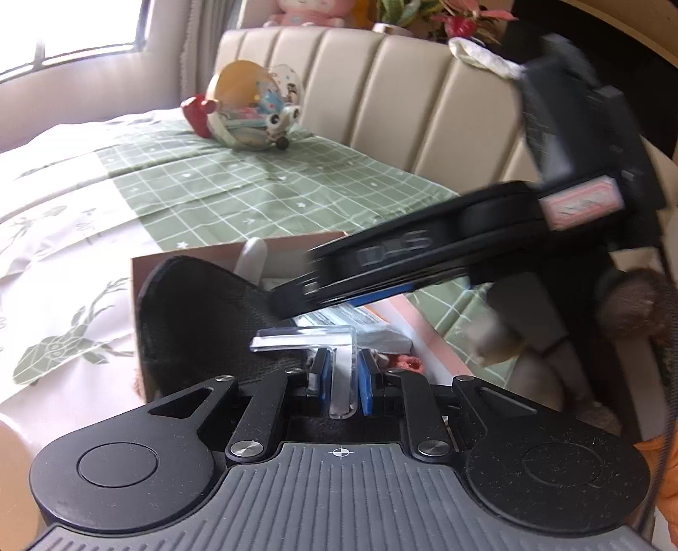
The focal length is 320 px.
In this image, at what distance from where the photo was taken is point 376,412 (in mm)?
95

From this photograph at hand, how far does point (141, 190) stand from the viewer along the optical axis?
419mm

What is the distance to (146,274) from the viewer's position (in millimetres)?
207

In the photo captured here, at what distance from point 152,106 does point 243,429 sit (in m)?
2.144

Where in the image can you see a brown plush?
(627, 305)

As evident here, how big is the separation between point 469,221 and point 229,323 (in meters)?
0.151

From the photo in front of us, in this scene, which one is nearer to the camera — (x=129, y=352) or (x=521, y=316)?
(x=521, y=316)

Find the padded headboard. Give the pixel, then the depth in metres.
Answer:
(382, 93), 0.657 metres

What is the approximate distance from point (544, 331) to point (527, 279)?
26 mm

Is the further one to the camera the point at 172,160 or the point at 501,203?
the point at 172,160

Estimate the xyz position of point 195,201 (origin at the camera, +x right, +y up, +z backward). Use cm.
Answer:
(-21.5, 11.4, -42.4)

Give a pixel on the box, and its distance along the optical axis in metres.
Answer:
[140, 271], 0.203 metres

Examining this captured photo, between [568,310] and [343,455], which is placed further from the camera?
[568,310]

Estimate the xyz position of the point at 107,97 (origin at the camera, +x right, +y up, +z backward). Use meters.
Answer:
(-1.370, 1.061, -1.247)

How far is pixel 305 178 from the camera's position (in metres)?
0.553

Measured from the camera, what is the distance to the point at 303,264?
0.292m

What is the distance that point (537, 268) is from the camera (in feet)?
0.397

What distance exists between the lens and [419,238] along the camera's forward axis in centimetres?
9.7

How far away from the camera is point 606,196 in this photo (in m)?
0.076

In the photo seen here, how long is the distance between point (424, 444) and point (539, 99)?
115 mm
